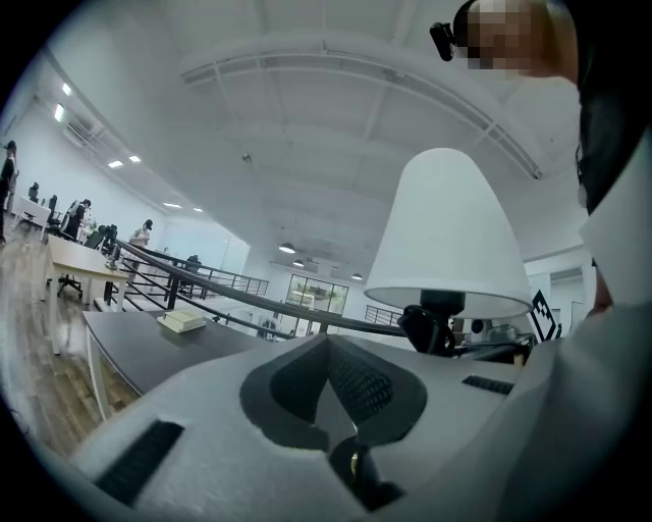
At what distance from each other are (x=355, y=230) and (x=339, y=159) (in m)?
2.79

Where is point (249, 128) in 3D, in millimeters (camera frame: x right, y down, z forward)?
(-1465, -2466, 2200)

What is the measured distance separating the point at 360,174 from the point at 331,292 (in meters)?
5.10

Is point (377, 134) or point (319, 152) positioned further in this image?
point (319, 152)

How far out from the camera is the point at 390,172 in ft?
9.00

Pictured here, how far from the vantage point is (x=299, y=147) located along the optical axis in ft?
8.62

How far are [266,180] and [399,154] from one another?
3294 millimetres

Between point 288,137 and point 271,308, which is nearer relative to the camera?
point 271,308

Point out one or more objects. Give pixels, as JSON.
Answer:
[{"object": "shade", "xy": [448, 236]}]

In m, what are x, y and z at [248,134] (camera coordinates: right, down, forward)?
(-1.540, -2.461, 2.323)

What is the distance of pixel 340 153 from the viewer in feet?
8.57

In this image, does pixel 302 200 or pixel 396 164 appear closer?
pixel 396 164

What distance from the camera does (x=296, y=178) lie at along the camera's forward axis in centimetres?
355.8

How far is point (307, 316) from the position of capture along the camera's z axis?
1.10 meters

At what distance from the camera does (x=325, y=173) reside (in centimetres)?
324.1

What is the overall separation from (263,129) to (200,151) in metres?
1.24

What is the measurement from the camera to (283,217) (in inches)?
207.95

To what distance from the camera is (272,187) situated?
156.00 inches
